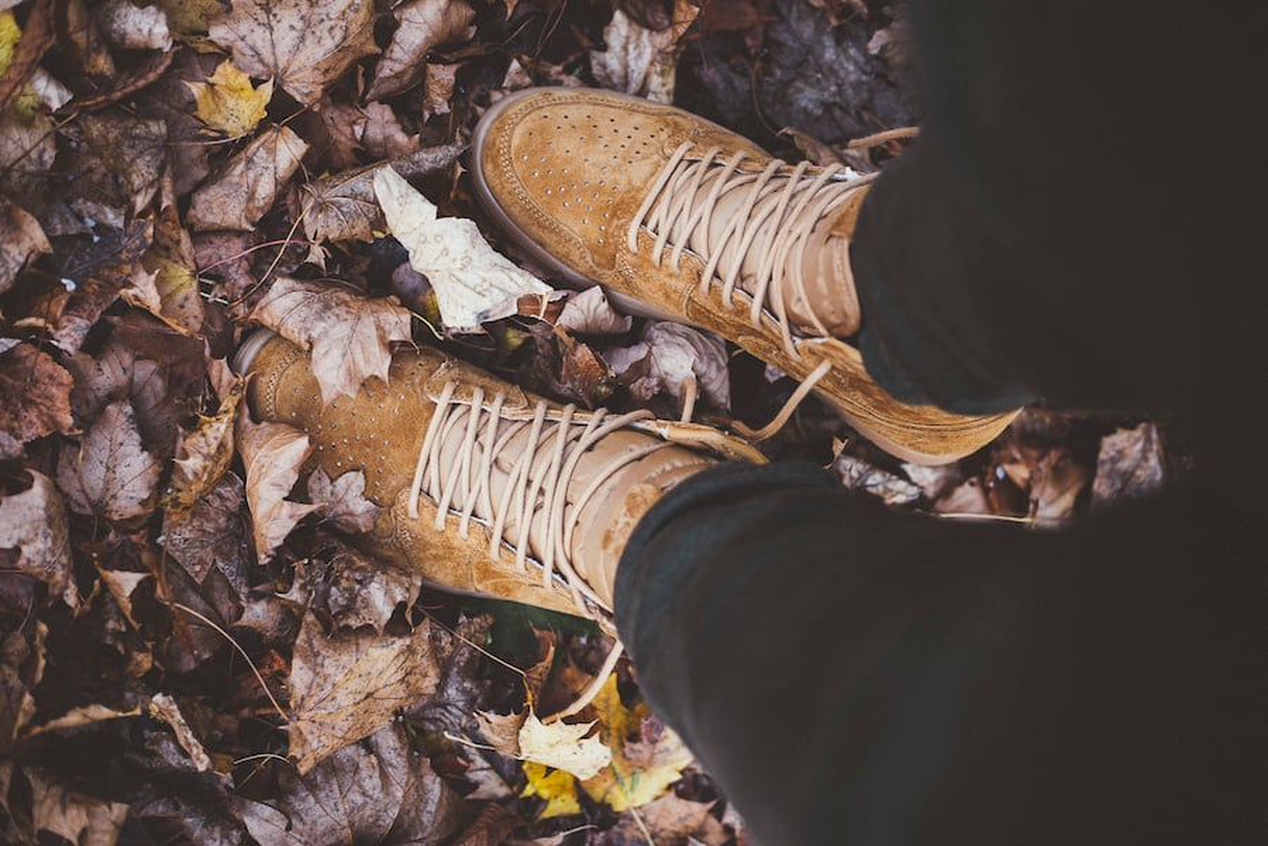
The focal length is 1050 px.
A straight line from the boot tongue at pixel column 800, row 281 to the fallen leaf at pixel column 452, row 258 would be 0.17 metres long.
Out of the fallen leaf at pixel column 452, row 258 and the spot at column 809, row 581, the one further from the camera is the fallen leaf at pixel column 452, row 258.
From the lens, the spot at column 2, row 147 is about 0.47 metres away.
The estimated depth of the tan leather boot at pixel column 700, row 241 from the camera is 0.51 metres.
